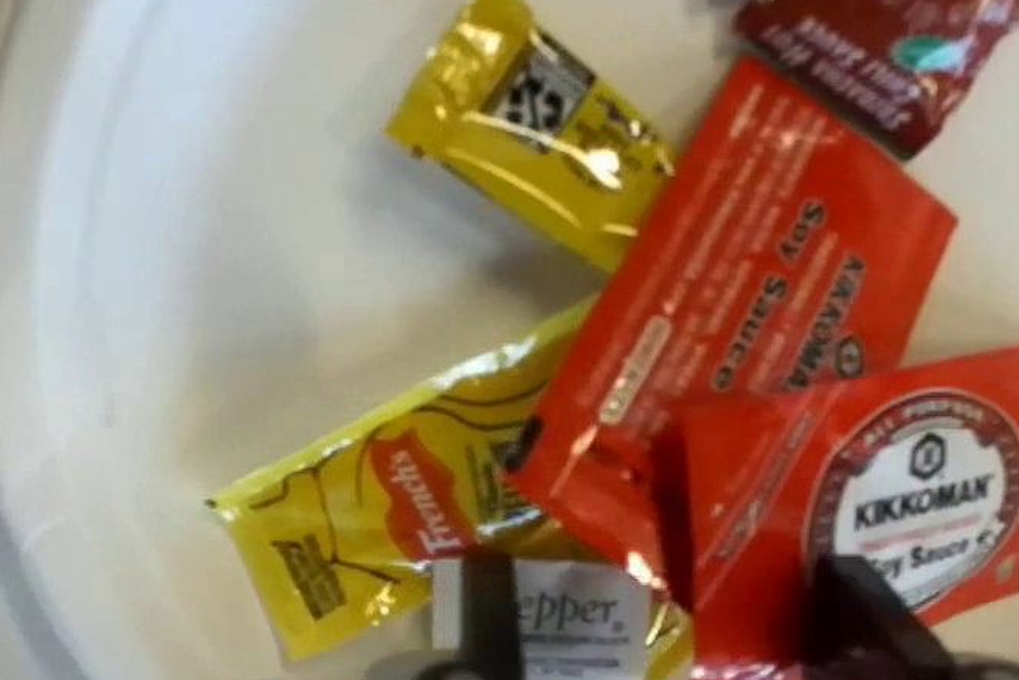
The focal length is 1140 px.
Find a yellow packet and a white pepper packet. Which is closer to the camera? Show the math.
Yellow packet: at (509, 112), depth ≈ 16.8 cm
White pepper packet: at (585, 601), depth ≈ 19.0 cm
Compare the depths: 16.8 < 19.0
Answer: yellow packet
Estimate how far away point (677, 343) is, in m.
0.162
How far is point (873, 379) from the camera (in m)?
0.168
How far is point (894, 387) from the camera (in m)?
0.170
